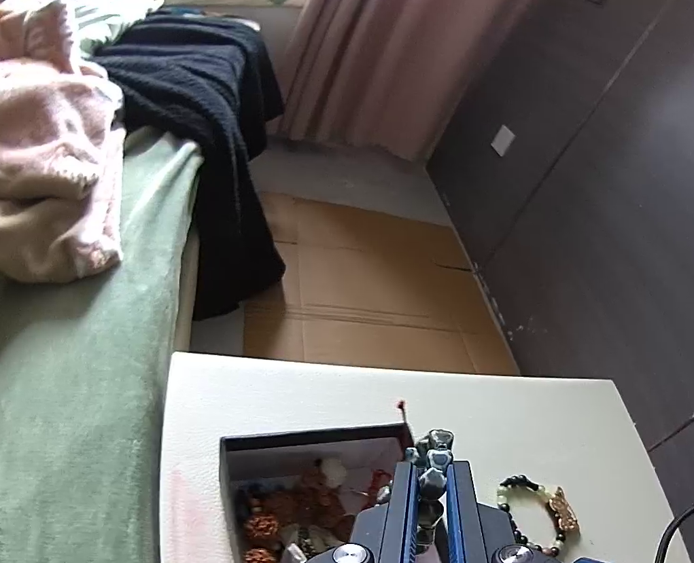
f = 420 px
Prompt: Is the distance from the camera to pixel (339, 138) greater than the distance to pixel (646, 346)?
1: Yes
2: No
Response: 1

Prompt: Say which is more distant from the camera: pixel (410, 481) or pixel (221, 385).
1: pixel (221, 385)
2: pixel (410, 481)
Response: 1

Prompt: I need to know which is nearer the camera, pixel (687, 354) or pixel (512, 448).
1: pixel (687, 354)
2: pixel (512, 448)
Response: 2

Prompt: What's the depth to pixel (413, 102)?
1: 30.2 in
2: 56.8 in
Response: 2

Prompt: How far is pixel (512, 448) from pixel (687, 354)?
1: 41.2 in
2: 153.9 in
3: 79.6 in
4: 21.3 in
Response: 4

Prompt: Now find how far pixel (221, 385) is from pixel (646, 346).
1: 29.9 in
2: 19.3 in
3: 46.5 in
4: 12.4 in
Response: 1

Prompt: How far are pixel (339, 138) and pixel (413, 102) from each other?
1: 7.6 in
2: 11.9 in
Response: 2

